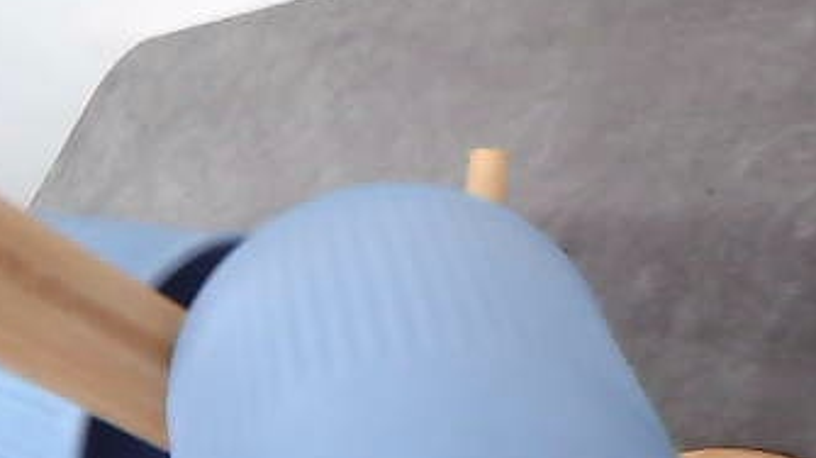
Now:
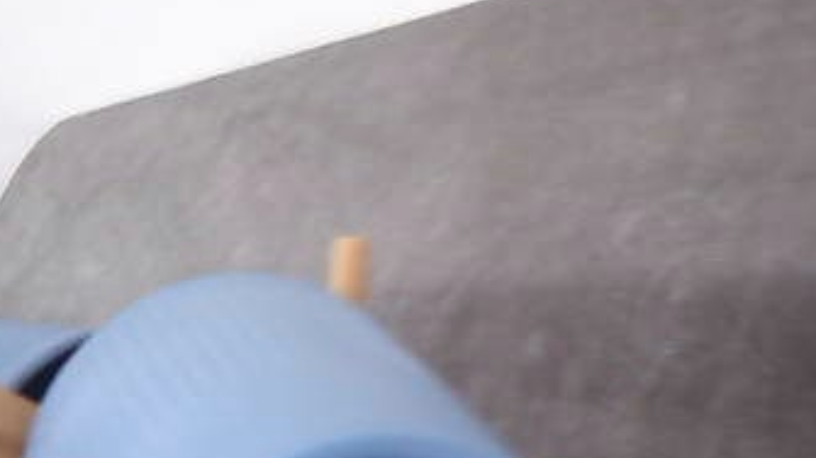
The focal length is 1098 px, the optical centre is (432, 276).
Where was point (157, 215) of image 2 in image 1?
[239, 139]
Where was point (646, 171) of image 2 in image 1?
[770, 102]
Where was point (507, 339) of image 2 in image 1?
[613, 274]
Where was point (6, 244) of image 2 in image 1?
[84, 165]
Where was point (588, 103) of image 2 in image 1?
[705, 29]
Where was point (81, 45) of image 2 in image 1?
out of view
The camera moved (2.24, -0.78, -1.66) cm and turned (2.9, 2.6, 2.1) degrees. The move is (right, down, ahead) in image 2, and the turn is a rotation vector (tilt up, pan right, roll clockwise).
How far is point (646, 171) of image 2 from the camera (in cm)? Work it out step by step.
Same point in image 1: (770, 102)
Lens distortion: small
Corrected for the turn = (770, 102) rotated by (-2.9, -2.6, -2.1) degrees = (709, 149)
Shift in x = 709 - 646 = 63 px
Pixels from centre = 709 - 432 = 277 px
Depth = (focal length × move right - pixels from centre × move ahead) / shift = (1098 × 2.24 - 277 × (-1.66)) / 63 = (2459.52 - (-459.82)) / 63 = 2919.34 / 63 = 46.3 cm
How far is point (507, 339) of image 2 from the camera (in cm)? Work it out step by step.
Same point in image 1: (613, 274)
Lens distortion: small
Corrected for the turn = (613, 274) rotated by (-2.9, -2.6, -2.1) degrees = (563, 324)
Shift in x = 563 - 507 = 56 px
Pixels from centre = 563 - 432 = 131 px
Depth = (focal length × move right - pixels from centre × move ahead) / shift = (1098 × 2.24 - 131 × (-1.66)) / 56 = (2459.52 - (-217.46)) / 56 = 2676.98 / 56 = 47.8 cm
